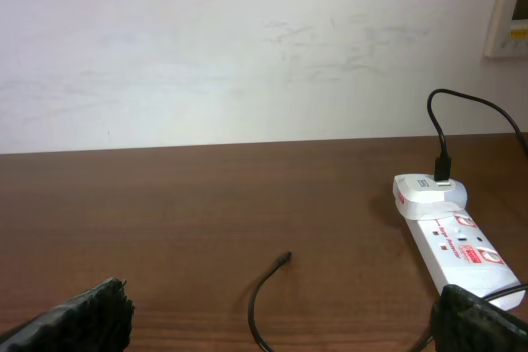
lateral correction for the power strip seen at x=458, y=240: right
sideways offset of the black plug seen at x=442, y=167 from fingertips: 17.0 cm to the right
the black plug seen at x=442, y=167 ahead of fingertips along the gripper's axis: 25.4 cm
